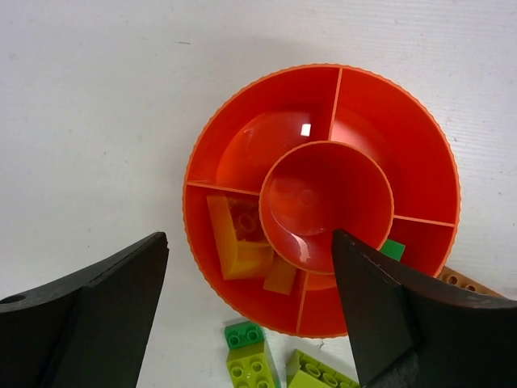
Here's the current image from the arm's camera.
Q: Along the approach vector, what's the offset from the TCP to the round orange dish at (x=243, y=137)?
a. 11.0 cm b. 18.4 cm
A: a
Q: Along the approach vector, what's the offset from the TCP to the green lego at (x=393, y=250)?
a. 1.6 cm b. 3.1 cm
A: a
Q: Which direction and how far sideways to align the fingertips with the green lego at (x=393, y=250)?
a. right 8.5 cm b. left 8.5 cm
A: a
